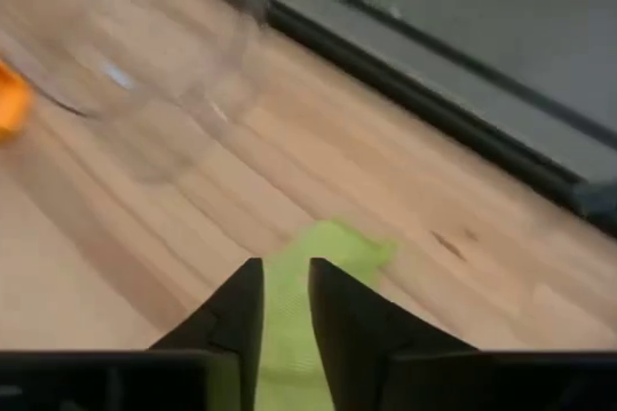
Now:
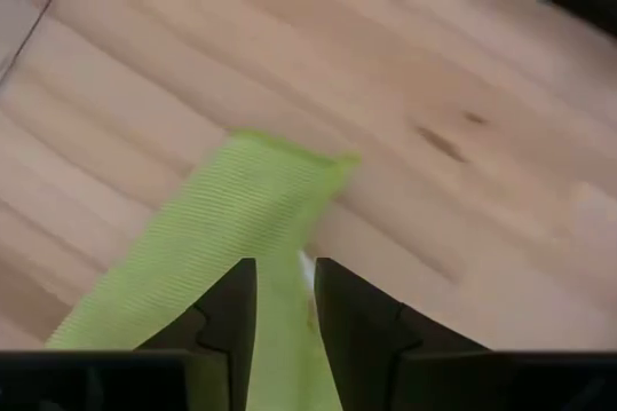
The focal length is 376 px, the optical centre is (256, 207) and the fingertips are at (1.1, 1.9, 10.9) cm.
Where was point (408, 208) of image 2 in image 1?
[429, 284]
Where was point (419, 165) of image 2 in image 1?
[436, 258]
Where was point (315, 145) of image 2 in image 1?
[370, 234]
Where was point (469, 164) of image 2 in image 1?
[468, 262]
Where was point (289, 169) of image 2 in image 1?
[352, 245]
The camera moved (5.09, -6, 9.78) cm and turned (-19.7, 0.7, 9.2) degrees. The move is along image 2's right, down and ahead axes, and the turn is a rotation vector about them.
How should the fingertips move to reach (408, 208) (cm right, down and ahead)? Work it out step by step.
Same point in image 1: (429, 284)
Lens distortion: small
Without the rotation = (429, 284) rotated by (19.7, -0.7, -9.2) degrees = (423, 125)
Disparity in y = 125 - 208 = -83 px
Pixels from centre = 125 - 207 = -82 px
Depth = (focal length · move down - pixels from centre · move ahead) / disparity = (376 · (-6) - (-82) · 9.78) / (-83) = (-2256 - (-801.96)) / (-83) = -1454.04 / (-83) = 17.5 cm
Right of the camera = (x - centre x) · depth / focal length = (408 - 256) · 17.5 / 376 = 7.1 cm
Down from the camera = (y - centre y) · depth / focal length = (208 - 207) · 17.5 / 376 = 0.0 cm
Offset = (right, down, depth) - fingertips = (7.1, 0.0, 17.5) - (1.1, 1.9, 10.9) = (6.0, -1.9, 6.6) cm
Would closing now pinch that exact spot? no
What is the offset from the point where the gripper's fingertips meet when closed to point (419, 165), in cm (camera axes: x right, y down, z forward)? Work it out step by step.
Same point in image 1: (436, 258)
Lens distortion: small
Without the rotation = (436, 258) rotated by (19.7, -0.7, -9.2) degrees = (430, 98)
Disparity in y = 98 - 165 = -67 px
Pixels from centre = 98 - 207 = -109 px
Depth = (focal length · move down - pixels from centre · move ahead) / disparity = (376 · (-6) - (-109) · 9.78) / (-67) = (-2256 - (-1066.02)) / (-67) = -1189.98 / (-67) = 17.8 cm
Right of the camera = (x - centre x) · depth / focal length = (419 - 256) · 17.8 / 376 = 7.7 cm
Down from the camera = (y - centre y) · depth / focal length = (165 - 207) · 17.8 / 376 = -2.0 cm
Offset = (right, down, depth) - fingertips = (7.7, -2.0, 17.8) - (1.1, 1.9, 10.9) = (6.6, -3.9, 6.9) cm
Would closing now pinch that exact spot? no
